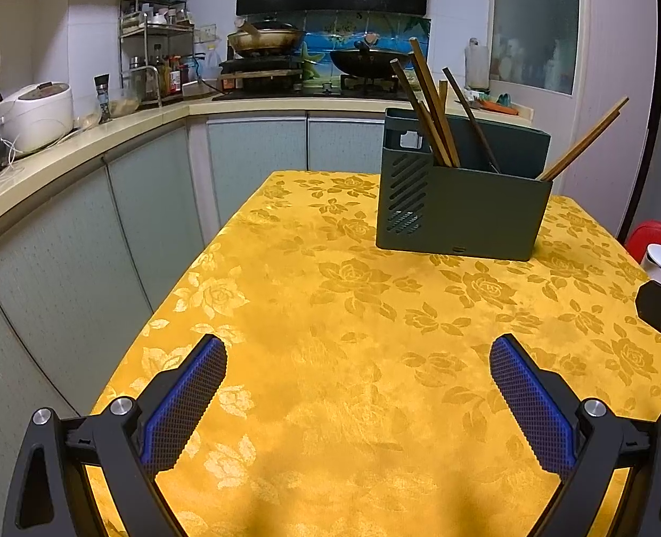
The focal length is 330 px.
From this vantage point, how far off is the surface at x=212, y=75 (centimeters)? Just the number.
130.3
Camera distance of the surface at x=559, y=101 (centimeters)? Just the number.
68.7
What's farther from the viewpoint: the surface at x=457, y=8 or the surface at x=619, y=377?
surface at x=457, y=8
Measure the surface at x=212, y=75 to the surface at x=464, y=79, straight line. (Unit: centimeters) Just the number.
121.5
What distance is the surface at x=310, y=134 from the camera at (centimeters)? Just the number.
100.4
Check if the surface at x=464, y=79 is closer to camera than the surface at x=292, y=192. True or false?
false
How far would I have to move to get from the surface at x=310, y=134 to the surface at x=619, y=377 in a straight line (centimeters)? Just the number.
102.1
